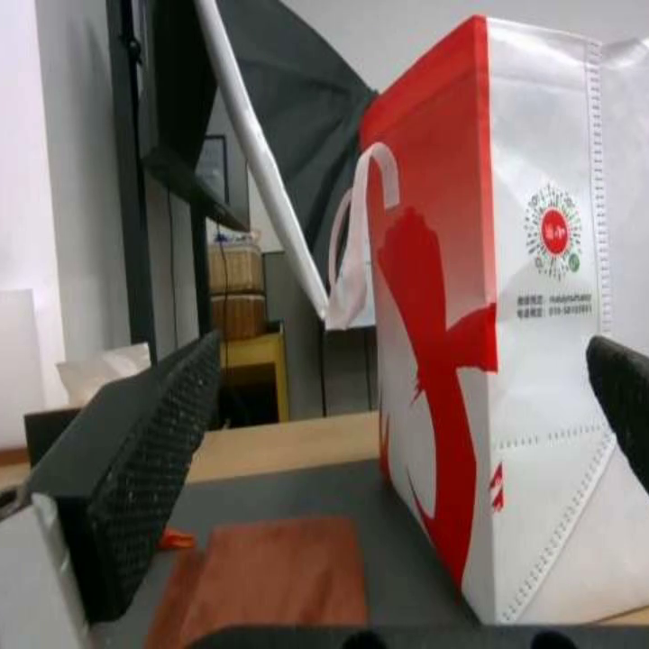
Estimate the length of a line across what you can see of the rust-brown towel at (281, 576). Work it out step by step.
Real size ≈ 15.4 cm
Endpoints: (166, 590), (362, 567)
Size in the image = √((362 - 166)² + (590 - 567)²) = 197 px
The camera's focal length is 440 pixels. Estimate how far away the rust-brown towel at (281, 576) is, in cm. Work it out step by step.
Depth = focal length × real size / size in the image = 440 × 15.4 / 197 = 34.4 cm
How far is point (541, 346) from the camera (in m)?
0.267
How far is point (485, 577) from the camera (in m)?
0.270
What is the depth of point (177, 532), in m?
0.436
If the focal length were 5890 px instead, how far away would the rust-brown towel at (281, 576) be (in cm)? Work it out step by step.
Depth = focal length × real size / size in the image = 5890 × 15.4 / 197 = 460.4 cm
